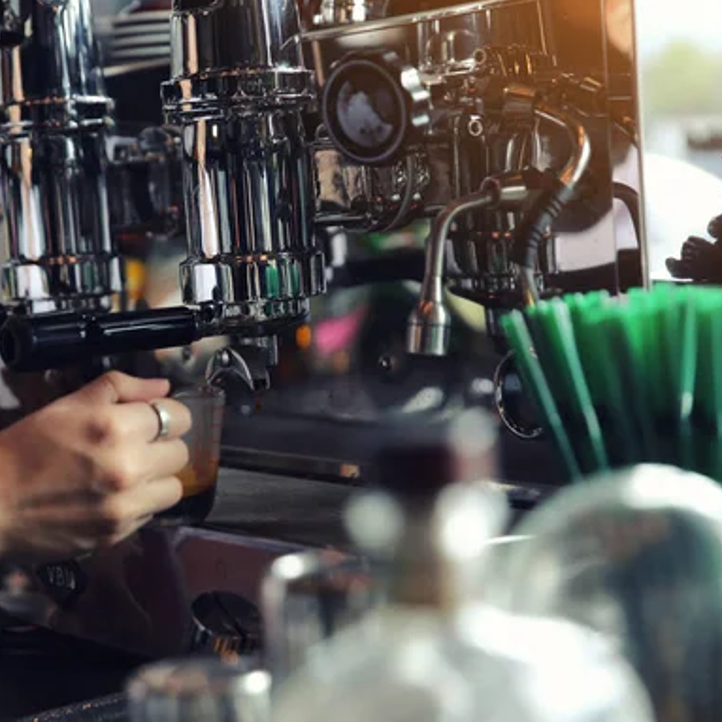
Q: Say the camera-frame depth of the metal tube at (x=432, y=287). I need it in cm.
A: 148.7
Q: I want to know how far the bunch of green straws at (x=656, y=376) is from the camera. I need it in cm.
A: 122.8
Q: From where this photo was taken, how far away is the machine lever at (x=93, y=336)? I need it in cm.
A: 156.9
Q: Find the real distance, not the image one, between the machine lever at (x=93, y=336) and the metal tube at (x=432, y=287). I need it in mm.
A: 220
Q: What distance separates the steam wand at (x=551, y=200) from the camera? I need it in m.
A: 1.521
